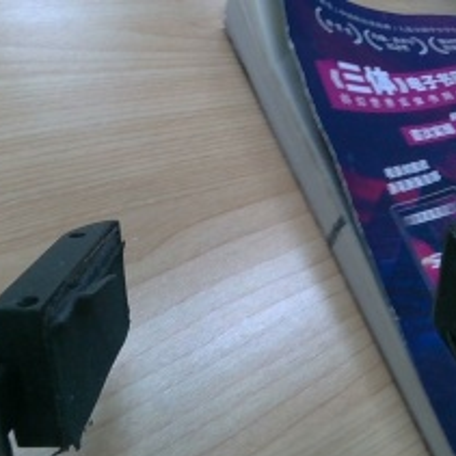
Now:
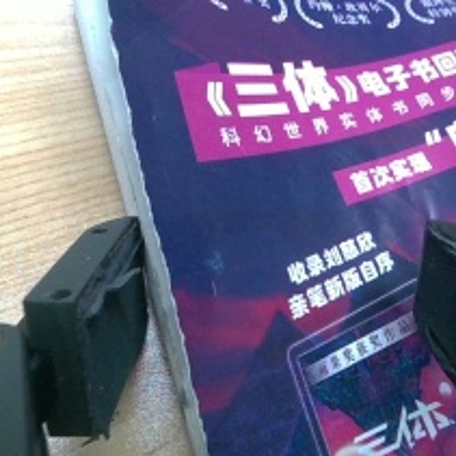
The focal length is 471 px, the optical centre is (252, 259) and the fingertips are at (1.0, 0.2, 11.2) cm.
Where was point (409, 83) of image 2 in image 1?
[437, 85]
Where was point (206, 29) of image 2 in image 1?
[324, 41]
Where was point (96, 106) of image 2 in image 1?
[250, 86]
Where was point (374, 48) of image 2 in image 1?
[414, 64]
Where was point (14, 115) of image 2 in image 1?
[201, 88]
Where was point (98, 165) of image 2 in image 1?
[255, 119]
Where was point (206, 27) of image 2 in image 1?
[324, 39]
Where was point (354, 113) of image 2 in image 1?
[407, 98]
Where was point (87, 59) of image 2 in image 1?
[242, 59]
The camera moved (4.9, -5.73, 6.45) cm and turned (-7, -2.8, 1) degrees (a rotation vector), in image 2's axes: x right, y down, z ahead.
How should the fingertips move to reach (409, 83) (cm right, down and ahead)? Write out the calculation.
In image 1: (437, 85)
Lens distortion: small
Without the rotation = (437, 85) rotated by (7, 2.8, -1) degrees = (472, 8)
Parallax in y = 8 - 83 = -75 px
Pixels from centre = 8 - 259 = -251 px
Depth = (focal length * move down - pixels from centre * move ahead) / parallax = (471 * (-5.73) - (-251) * 6.45) / (-75) = (-2698.83 - (-1618.95)) / (-75) = -1079.88 / (-75) = 14.4 cm
Right of the camera = (x - centre x) * depth / focal length = (409 - 252) * 14.4 / 471 = 4.8 cm
Down from the camera = (y - centre y) * depth / focal length = (83 - 259) * 14.4 / 471 = -5.4 cm
Offset = (right, down, depth) - fingertips = (4.8, -5.4, 14.4) - (1.0, 0.2, 11.2) = (3.8, -5.6, 3.2) cm
Between the fingers? no
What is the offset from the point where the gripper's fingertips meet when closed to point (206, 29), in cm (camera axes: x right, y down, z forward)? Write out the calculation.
In image 1: (324, 41)
Lens distortion: small
Without the rotation = (324, 41) rotated by (7, 2.8, -1) degrees = (349, -37)
Parallax in x = 349 - 206 = 143 px
Pixels from centre = 349 - 252 = 97 px
Depth = (focal length * move right - pixels from centre * move ahead) / parallax = (471 * 4.9 - 97 * 6.45) / 143 = (2307.9 - 625.65) / 143 = 1682.25 / 143 = 11.8 cm
Right of the camera = (x - centre x) * depth / focal length = (206 - 252) * 11.8 / 471 = -1.2 cm
Down from the camera = (y - centre y) * depth / focal length = (29 - 259) * 11.8 / 471 = -5.8 cm
Offset = (right, down, depth) - fingertips = (-1.2, -5.8, 11.8) - (1.0, 0.2, 11.2) = (-2.2, -6.0, 0.6) cm
Between the fingers? no
